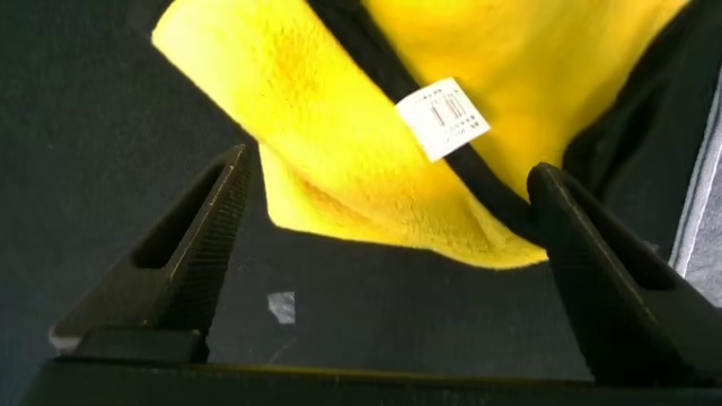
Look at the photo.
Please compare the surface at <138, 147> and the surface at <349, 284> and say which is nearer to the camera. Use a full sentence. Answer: Comparing how far the surface at <138, 147> and the surface at <349, 284> are from the camera, the nearer is the surface at <138, 147>.
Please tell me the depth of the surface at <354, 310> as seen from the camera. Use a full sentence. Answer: The depth of the surface at <354, 310> is 22.8 cm.
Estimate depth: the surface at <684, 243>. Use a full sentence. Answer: Judging by eye, the surface at <684, 243> is 18.8 cm from the camera.
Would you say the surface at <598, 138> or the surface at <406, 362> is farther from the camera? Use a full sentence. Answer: For the surface at <598, 138> versus the surface at <406, 362>, the deeper object is the surface at <406, 362>.
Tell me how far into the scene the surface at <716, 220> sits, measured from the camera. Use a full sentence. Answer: Judging by eye, the surface at <716, 220> is 18.0 cm from the camera.
